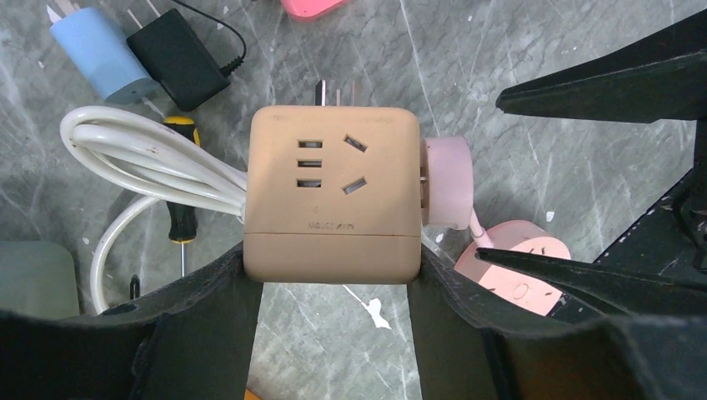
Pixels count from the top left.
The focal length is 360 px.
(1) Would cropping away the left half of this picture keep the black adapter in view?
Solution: No
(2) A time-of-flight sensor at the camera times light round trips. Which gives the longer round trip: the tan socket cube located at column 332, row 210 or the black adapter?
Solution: The black adapter
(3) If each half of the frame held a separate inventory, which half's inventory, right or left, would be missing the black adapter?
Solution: Right
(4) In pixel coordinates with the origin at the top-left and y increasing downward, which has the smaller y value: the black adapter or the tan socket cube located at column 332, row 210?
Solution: The black adapter
